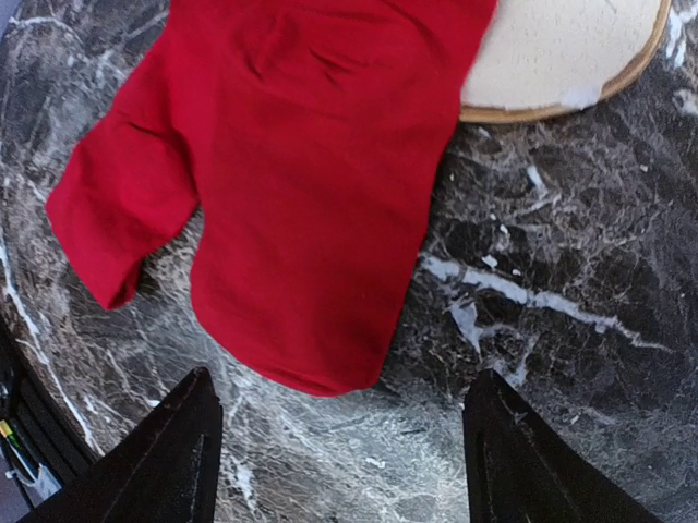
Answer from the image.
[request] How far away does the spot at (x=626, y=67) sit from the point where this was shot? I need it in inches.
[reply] 3.2 inches.
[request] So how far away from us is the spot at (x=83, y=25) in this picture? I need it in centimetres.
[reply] 17.5 centimetres.
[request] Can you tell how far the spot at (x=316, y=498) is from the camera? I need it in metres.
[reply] 0.141 metres.
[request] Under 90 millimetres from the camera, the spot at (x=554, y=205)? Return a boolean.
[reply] False
